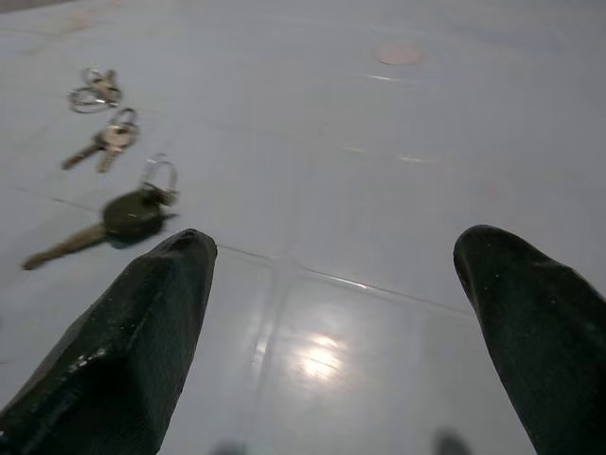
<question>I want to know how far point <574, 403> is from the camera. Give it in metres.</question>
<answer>About 0.062 m from the camera.</answer>
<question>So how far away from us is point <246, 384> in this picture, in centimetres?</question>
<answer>Close to 16.9 cm.</answer>
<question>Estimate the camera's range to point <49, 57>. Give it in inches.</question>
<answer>That's 16.2 in.</answer>
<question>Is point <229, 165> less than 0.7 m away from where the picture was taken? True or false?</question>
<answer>True</answer>
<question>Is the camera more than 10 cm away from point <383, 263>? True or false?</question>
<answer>True</answer>
